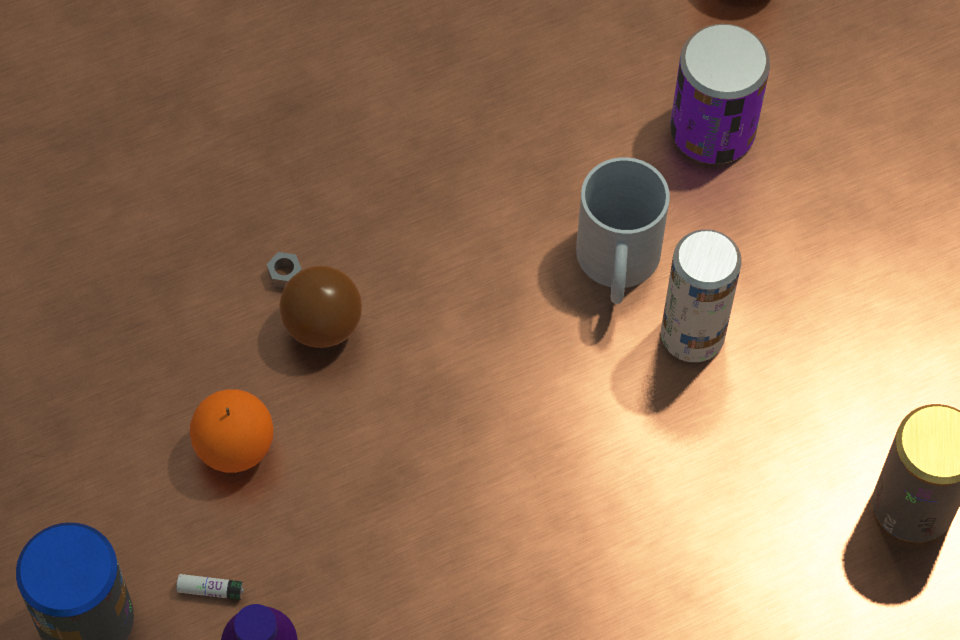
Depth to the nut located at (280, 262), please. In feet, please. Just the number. 6.5
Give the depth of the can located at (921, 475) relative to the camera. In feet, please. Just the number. 5.8
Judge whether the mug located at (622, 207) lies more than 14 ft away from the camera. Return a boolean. false
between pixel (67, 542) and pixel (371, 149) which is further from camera pixel (371, 149)
